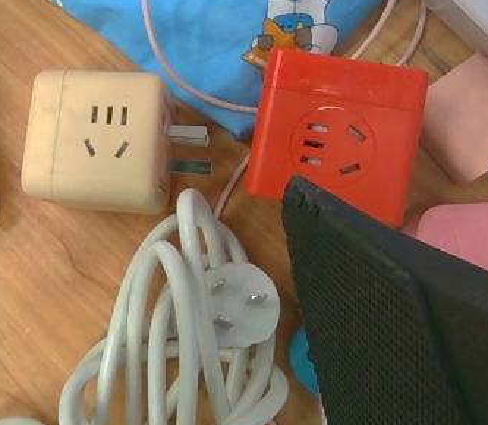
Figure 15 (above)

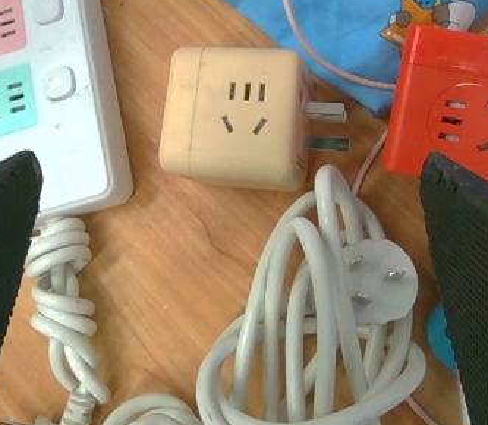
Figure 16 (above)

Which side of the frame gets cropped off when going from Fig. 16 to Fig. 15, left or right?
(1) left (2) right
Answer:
1
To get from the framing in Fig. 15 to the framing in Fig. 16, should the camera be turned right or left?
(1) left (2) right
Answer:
1
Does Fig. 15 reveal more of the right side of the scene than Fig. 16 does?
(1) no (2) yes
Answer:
2
